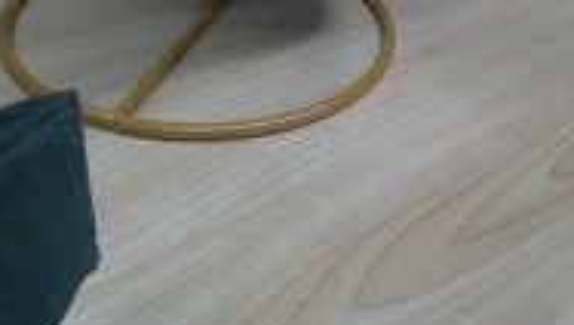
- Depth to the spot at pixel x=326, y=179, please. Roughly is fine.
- about 21 cm
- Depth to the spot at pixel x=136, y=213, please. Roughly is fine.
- about 20 cm
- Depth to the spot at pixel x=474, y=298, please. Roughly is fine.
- about 18 cm
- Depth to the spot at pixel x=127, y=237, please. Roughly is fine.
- about 19 cm
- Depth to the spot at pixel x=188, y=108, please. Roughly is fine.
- about 24 cm
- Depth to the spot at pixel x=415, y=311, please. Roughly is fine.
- about 18 cm
